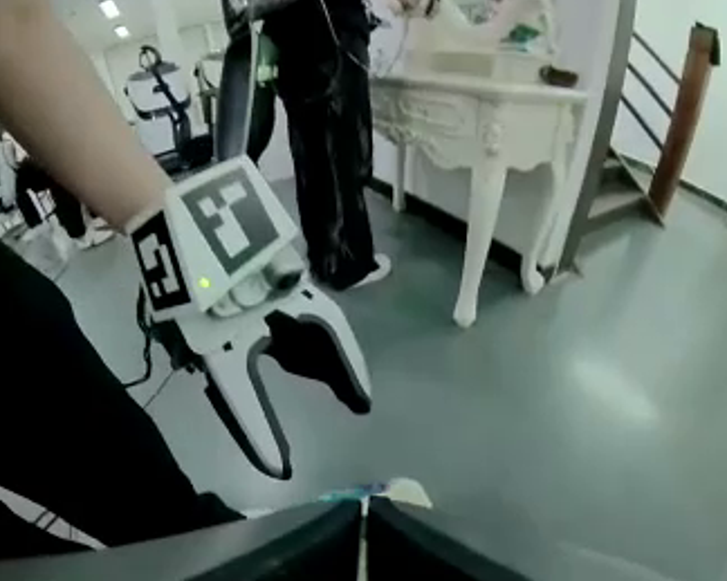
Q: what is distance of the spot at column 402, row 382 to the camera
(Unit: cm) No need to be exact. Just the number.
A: 103
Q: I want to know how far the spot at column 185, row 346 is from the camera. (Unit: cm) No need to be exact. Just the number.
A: 20
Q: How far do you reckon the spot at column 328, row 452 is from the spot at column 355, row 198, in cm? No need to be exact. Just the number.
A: 81
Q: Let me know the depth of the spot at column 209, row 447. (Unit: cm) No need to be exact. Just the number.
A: 87
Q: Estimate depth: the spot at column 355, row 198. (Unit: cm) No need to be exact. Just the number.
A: 116
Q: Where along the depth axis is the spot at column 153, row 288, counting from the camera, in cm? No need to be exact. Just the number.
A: 19
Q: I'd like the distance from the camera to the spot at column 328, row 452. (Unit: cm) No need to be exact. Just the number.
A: 86
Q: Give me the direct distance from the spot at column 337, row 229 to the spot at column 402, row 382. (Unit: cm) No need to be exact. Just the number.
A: 58
